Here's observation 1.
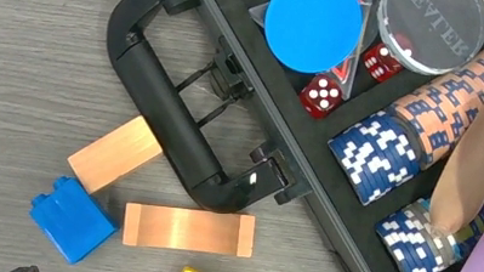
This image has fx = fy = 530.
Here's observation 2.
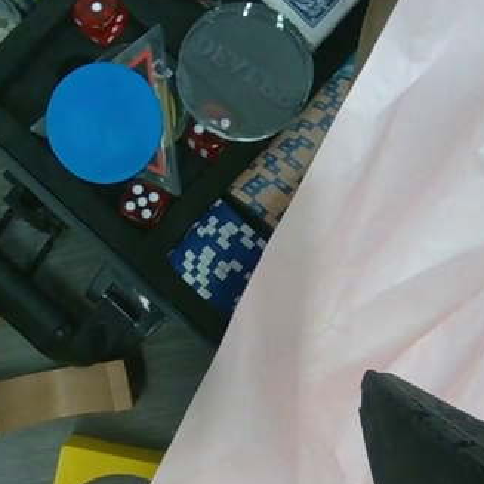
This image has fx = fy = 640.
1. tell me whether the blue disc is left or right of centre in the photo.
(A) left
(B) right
(A) left
